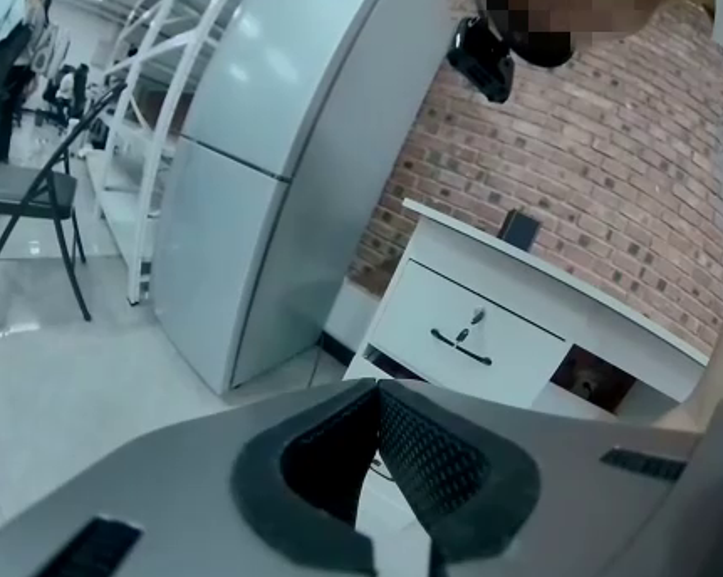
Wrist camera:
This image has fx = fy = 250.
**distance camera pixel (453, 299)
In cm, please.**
41.8 centimeters.

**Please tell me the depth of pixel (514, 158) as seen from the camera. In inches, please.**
30.0 inches.

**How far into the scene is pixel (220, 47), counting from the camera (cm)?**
51.4 centimeters.

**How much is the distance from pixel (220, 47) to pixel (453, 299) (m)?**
0.950 meters.

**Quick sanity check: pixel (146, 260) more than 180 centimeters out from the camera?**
No.

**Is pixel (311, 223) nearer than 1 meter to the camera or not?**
Yes.

